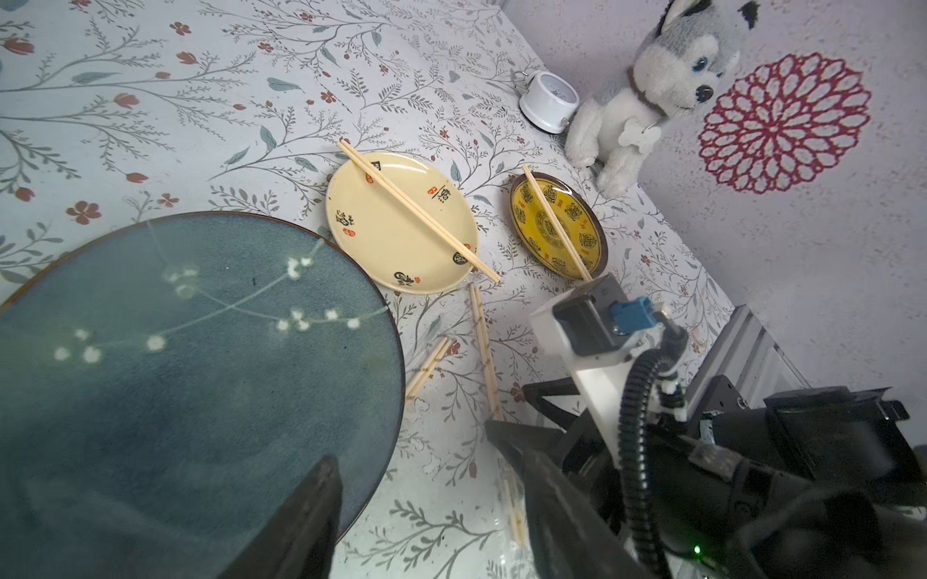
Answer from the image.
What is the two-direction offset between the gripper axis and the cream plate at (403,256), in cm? Left by 3.4 centimeters / down by 2.2 centimeters.
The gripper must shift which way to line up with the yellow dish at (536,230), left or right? Right.
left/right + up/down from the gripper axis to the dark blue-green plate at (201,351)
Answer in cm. Left by 14.5 centimeters / down by 3.4 centimeters.
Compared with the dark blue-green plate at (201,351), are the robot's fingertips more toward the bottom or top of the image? Bottom.
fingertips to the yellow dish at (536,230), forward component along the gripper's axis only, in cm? 33.4 centimeters.
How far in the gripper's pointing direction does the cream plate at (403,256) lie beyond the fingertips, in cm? 21.2 centimeters.
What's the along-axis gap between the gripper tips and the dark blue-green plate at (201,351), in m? 0.097 meters.
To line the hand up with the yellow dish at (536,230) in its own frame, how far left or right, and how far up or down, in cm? Right by 12.0 centimeters / down by 3.8 centimeters.
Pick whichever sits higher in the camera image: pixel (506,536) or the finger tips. The finger tips.
